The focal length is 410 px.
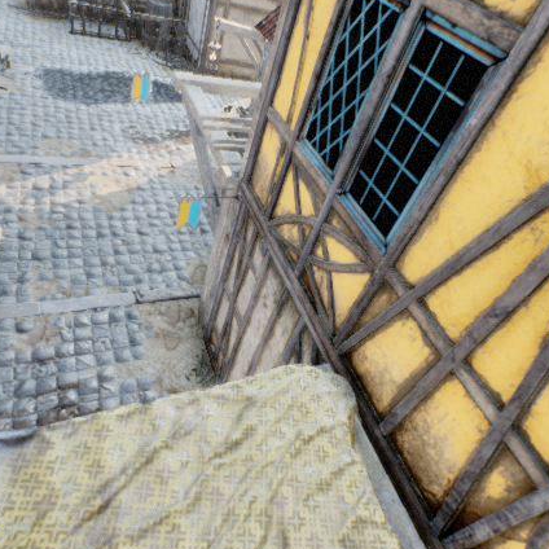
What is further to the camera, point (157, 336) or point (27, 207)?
point (27, 207)

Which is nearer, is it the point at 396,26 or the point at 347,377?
the point at 396,26

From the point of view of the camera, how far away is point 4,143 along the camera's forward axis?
29.1 ft

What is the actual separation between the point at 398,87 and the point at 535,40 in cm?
87

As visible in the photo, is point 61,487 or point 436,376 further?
point 436,376

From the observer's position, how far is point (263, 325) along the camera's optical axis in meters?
4.73

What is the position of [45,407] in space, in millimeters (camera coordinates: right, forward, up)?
(-2949, 5424, -1698)

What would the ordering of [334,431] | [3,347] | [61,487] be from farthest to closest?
1. [3,347]
2. [334,431]
3. [61,487]

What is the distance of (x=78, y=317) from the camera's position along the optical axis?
6.44m

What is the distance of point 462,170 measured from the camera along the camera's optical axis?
86.1 inches

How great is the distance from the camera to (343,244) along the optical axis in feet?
10.4

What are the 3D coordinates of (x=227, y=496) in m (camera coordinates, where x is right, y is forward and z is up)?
(-0.26, 2.36, -1.22)

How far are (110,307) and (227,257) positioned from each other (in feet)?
8.15

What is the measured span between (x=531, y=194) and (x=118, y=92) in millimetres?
12604

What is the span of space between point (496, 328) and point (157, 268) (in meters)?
6.39

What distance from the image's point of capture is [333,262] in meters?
3.34

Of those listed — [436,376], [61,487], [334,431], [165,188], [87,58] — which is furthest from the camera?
[87,58]

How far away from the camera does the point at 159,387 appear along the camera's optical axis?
6030 millimetres

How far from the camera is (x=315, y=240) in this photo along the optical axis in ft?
11.5

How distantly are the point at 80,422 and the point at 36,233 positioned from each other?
608 cm

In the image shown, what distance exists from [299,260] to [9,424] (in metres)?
4.24

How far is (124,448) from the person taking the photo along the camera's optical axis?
239 cm

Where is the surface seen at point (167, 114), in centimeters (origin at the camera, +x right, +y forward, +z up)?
(-310, 1179, 466)
